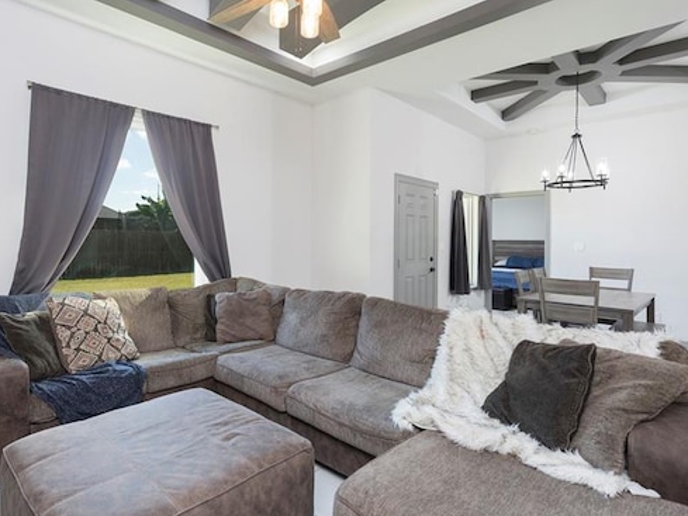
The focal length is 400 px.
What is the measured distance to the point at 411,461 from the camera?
153 cm

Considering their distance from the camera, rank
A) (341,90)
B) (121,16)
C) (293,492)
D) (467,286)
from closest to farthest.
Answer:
(293,492)
(121,16)
(341,90)
(467,286)

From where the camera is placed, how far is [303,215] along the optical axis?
16.0ft

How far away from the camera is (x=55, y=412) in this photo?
2.15 m

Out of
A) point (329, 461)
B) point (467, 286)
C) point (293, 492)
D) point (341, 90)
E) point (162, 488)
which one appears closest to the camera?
point (162, 488)

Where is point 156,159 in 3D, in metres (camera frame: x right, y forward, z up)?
(-1.68, 3.44, 0.89)

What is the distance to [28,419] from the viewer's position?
2.06m

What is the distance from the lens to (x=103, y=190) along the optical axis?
10.1 ft

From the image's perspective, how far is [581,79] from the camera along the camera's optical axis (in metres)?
4.58

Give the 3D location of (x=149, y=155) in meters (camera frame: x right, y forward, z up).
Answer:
(-1.85, 3.64, 0.98)

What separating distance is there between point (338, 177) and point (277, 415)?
115 inches

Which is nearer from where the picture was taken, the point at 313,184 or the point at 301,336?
the point at 301,336

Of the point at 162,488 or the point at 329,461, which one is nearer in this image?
the point at 162,488

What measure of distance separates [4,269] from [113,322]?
2.93 feet

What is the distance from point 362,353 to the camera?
2.66 m

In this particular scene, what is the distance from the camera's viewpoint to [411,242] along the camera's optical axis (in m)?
5.12

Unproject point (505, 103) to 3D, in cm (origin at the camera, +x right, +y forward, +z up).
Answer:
(234, 607, 228)

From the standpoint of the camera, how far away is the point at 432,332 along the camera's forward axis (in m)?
2.40

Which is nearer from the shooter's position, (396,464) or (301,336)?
(396,464)

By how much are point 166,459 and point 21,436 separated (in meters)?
1.21

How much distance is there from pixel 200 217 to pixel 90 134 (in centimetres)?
114

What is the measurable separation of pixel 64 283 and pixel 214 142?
6.17 ft

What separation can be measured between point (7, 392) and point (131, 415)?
2.61 ft
